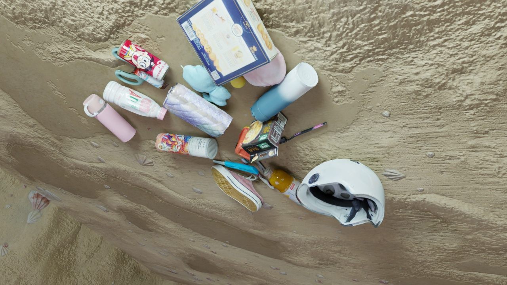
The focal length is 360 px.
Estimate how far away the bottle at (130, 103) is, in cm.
116.3
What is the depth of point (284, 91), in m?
0.880
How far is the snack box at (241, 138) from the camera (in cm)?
111.6
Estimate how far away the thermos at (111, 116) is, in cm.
128.9
